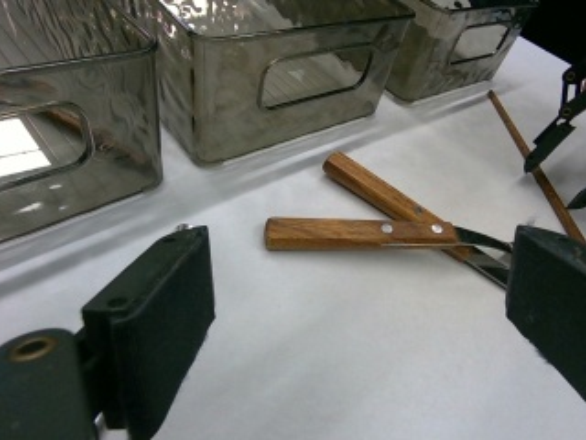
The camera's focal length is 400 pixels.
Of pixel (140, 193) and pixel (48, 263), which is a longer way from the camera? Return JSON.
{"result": "pixel (140, 193)"}
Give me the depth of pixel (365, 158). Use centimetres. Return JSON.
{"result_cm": 26.6}
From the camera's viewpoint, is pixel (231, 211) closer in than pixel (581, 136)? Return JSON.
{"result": true}
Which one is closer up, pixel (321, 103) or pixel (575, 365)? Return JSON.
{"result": "pixel (575, 365)"}
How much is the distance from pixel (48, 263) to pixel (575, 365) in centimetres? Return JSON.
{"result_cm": 19.1}
